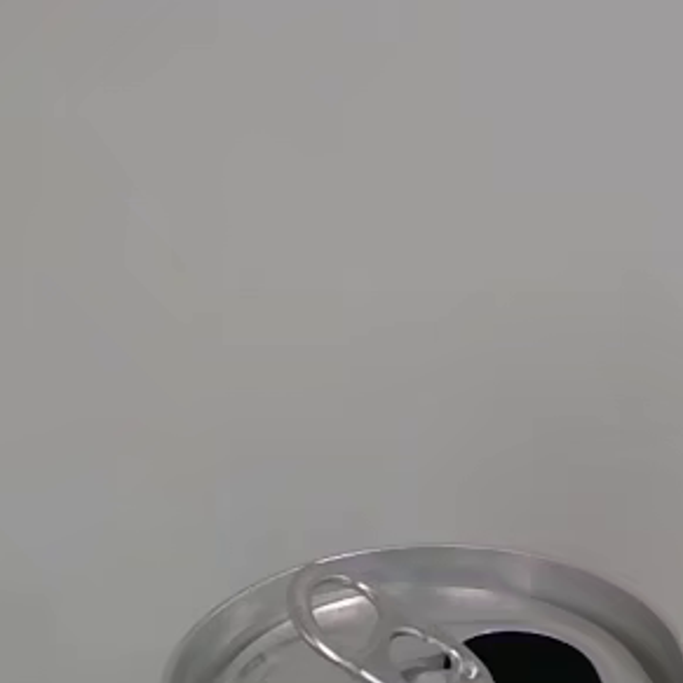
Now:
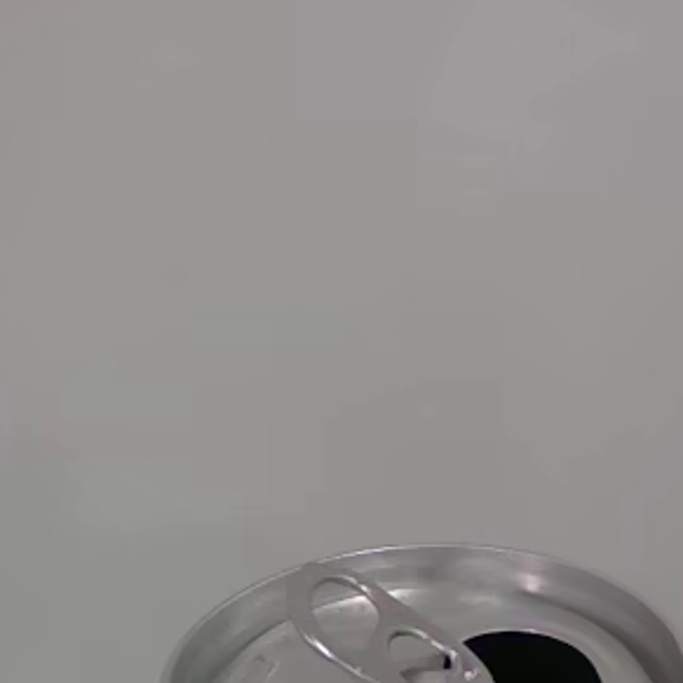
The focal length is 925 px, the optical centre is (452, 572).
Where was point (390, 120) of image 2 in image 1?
[358, 264]
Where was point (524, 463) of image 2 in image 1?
[408, 467]
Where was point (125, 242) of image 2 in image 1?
[215, 304]
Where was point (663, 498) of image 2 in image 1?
[490, 506]
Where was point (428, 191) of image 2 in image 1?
[372, 302]
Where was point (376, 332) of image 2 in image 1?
[335, 374]
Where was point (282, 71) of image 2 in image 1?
[308, 232]
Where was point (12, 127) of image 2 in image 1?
[175, 240]
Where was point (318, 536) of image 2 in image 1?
[285, 487]
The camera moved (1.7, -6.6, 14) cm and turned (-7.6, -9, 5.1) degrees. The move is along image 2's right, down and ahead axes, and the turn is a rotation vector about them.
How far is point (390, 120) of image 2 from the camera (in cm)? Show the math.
Same point in image 1: (358, 264)
Lens distortion: small
Corrected for the turn = (358, 264) rotated by (7.6, 9, -5.1) degrees = (469, 127)
Parallax in x = 469 - 390 = 79 px
Pixels from centre = 469 - 452 = 17 px
Depth = (focal length · move right - pixels from centre · move ahead) / parallax = (925 · 1.7 - 17 · 14) / 79 = (1572.5 - 238) / 79 = 1334.5 / 79 = 16.9 cm
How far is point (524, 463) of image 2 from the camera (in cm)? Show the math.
Same point in image 1: (408, 467)
Lens distortion: small
Corrected for the turn = (408, 467) rotated by (7.6, 9, -5.1) degrees = (539, 337)
Parallax in y = 337 - 463 = -126 px
Pixels from centre = 337 - 572 = -235 px
Depth = (focal length · move down - pixels from centre · move ahead) / parallax = (925 · (-6.6) - (-235) · 14) / (-126) = (-6105 - (-3290)) / (-126) = -2815 / (-126) = 22.3 cm
